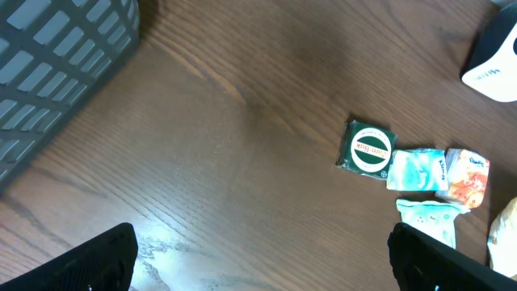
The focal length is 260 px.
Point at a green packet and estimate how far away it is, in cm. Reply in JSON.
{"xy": [367, 145], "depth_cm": 33.0}
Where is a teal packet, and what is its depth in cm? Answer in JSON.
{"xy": [417, 174], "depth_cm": 33.2}
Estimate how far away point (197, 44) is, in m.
0.335
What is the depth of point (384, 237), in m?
0.352
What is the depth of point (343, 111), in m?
0.358
